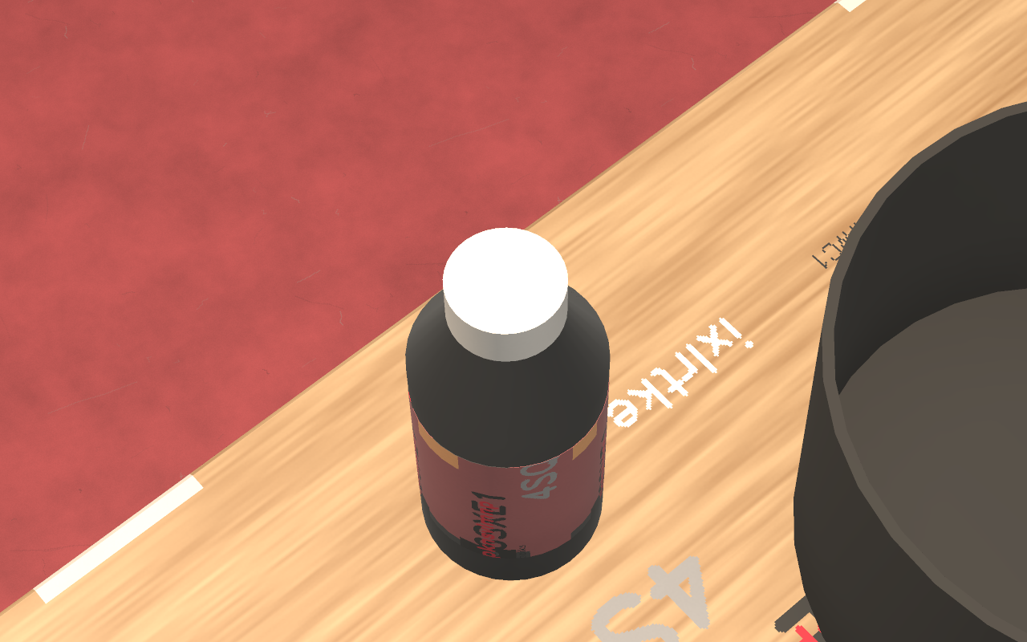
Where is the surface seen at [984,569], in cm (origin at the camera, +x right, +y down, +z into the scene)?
(13.1, 6.9, 58.9)

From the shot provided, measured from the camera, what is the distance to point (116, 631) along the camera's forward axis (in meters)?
0.59

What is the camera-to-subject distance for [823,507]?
541 millimetres

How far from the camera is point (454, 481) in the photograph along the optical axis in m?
0.55

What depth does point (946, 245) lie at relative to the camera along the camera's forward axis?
0.60 metres

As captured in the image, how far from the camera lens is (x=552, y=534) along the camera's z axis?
22.57 inches

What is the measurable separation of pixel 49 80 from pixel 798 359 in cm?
111.1

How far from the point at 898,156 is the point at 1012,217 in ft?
0.24

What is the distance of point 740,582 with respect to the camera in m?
0.59

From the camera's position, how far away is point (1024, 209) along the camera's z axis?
59.9 centimetres

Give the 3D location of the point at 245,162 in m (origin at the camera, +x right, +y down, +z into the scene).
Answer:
(-0.201, -0.119, 1.588)

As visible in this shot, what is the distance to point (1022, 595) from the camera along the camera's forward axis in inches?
23.02

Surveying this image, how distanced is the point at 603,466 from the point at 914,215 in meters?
0.11

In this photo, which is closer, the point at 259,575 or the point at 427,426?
the point at 427,426

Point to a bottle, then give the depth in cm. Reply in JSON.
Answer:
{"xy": [509, 408], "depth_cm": 51.8}

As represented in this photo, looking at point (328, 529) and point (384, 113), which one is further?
point (384, 113)

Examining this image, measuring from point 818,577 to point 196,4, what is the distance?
1.19 meters
